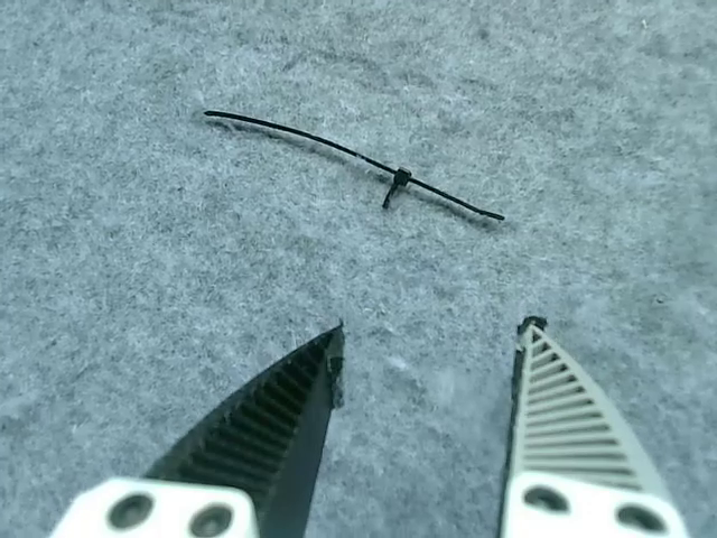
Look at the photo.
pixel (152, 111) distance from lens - 18.9 centimetres
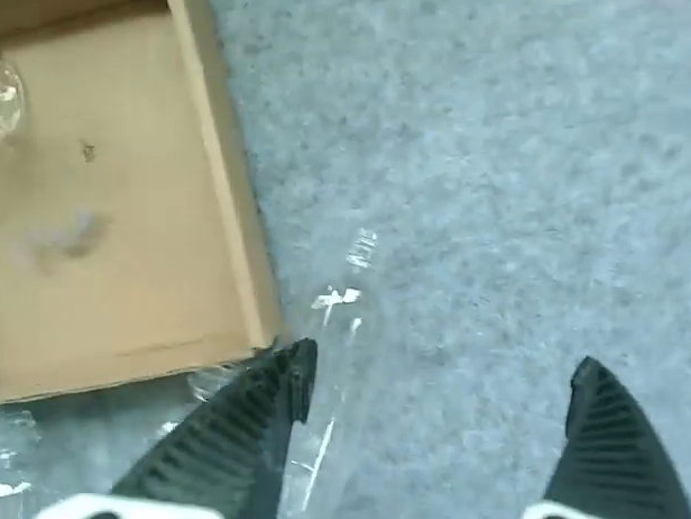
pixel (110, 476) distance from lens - 23.4 centimetres
